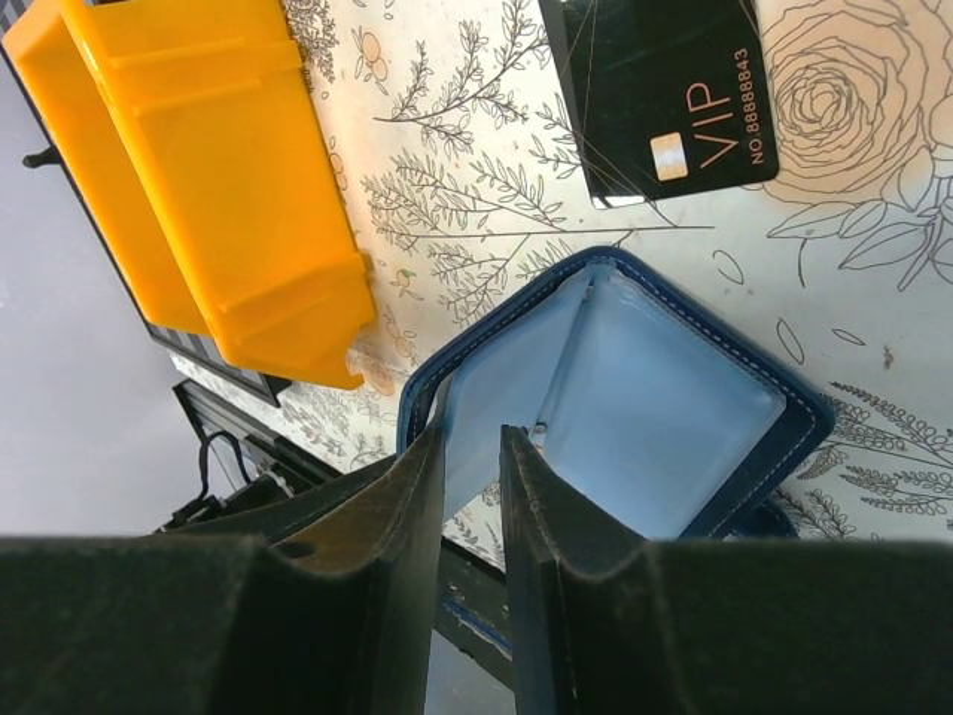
Input: Would you be wrong to say the yellow bin at (200, 82) is in neither the centre nor the right of the picture?
Output: no
Input: To back away from the yellow bin at (200, 82), should the gripper move toward the left or right side of the image?
Output: right
